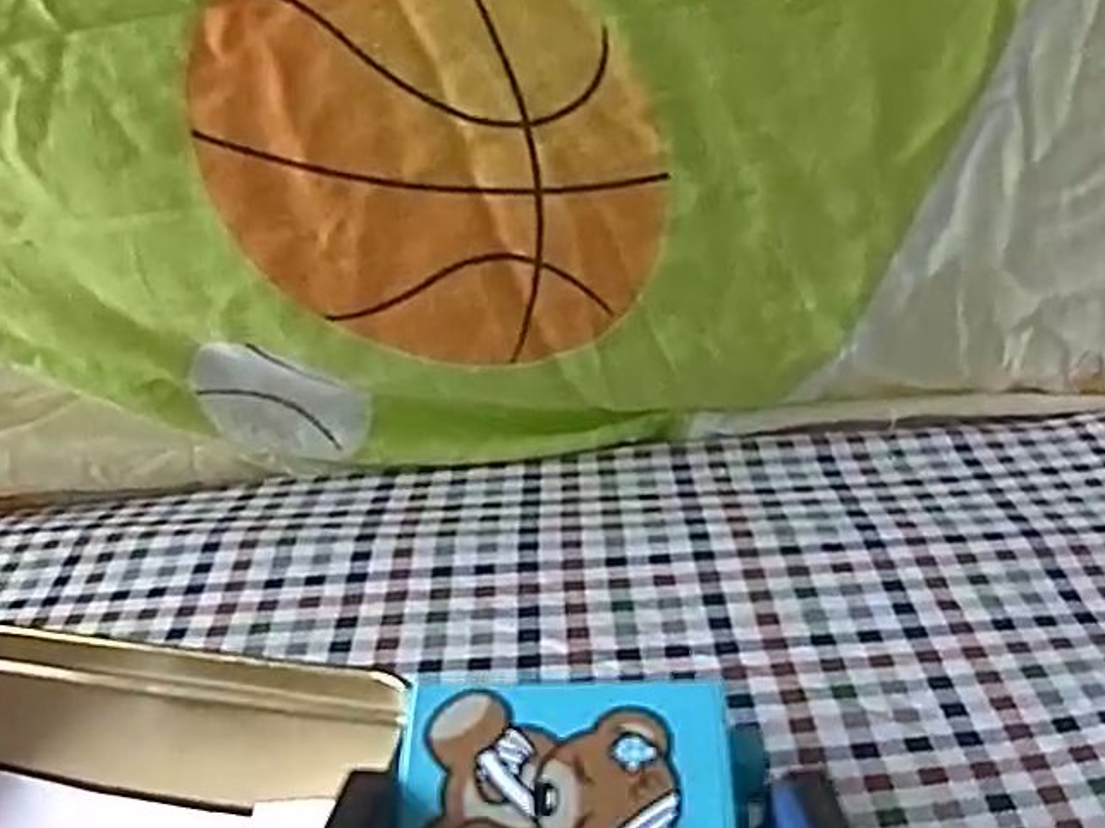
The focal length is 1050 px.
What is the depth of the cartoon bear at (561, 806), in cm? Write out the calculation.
Real size: about 2.6 cm
Edges: (441, 796), (677, 817)
Size in pixels = sqrt((677 - 441)^2 + (817 - 796)^2) = 237 px
Distance from the camera = focal length * real size / size in pixels = 1050 * 2.6 / 237 = 11.5 cm
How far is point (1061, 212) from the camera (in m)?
0.36
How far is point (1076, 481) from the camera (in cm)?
36.6
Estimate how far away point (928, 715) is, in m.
0.26
